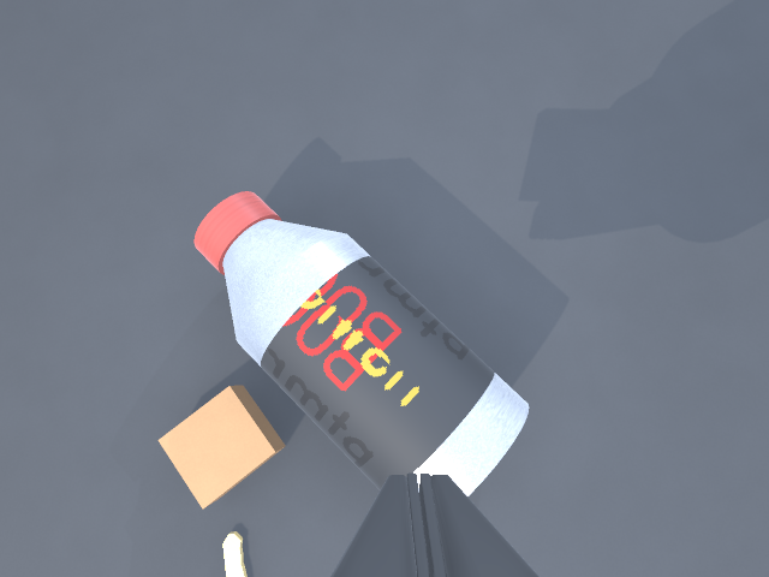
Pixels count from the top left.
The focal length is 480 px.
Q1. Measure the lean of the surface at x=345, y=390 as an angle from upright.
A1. Roughly 67 deg

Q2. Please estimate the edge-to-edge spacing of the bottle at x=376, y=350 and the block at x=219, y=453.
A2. Roughly 1.7 centimetres

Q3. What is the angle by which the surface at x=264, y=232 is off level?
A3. Roughly 38 deg

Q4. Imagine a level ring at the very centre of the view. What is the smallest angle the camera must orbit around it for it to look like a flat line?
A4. Roughly 79 deg

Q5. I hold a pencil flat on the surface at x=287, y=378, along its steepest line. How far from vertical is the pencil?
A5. Roughly 37 deg

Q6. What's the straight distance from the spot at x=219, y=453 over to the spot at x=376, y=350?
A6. Roughly 7.9 centimetres

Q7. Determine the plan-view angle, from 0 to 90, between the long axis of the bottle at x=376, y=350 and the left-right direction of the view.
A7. Roughly 44 deg

